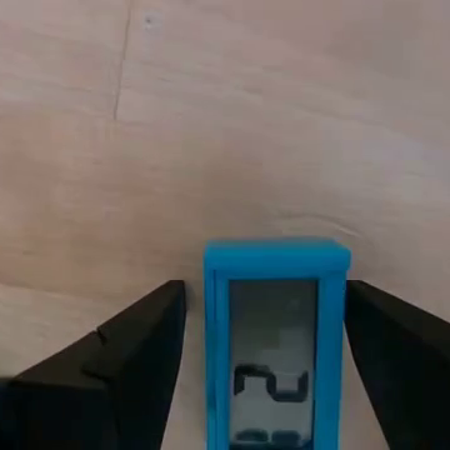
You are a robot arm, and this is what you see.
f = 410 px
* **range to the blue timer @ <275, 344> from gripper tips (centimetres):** 1.4
